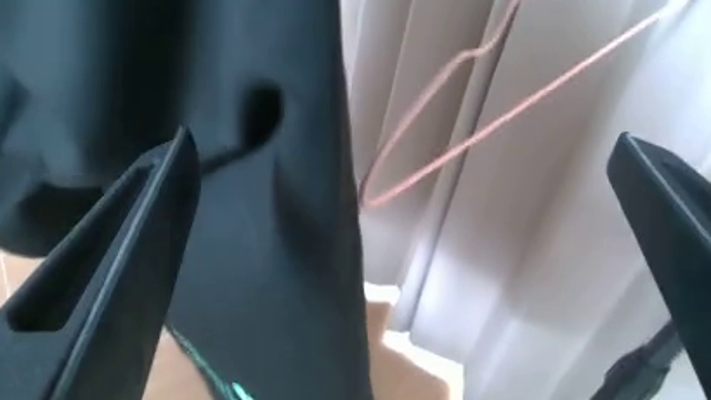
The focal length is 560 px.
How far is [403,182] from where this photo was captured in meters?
1.17

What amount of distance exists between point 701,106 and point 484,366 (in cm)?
69.6

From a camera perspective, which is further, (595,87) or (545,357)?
(545,357)

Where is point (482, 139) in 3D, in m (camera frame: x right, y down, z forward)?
(0.208, -0.099, 0.909)

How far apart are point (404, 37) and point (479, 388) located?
0.73 meters

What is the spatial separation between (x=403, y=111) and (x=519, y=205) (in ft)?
0.98

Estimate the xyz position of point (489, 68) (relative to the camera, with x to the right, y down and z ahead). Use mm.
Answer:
(204, -200, 838)

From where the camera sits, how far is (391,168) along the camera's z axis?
3.896 feet

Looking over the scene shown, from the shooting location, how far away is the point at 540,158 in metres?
0.86

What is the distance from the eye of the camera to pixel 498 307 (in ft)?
3.53

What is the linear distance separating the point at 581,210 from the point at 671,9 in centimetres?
30.9

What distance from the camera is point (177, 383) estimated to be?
1.24m

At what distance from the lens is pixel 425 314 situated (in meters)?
1.25

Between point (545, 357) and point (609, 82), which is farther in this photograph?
point (545, 357)

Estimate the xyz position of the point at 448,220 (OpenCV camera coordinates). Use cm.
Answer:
(17.4, 4.0, 105.2)

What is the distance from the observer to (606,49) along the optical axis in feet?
2.24

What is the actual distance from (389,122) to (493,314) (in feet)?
1.44

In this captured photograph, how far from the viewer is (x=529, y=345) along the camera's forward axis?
3.335 feet

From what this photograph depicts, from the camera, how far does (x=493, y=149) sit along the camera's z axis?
2.981ft

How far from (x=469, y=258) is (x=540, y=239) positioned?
0.652 feet
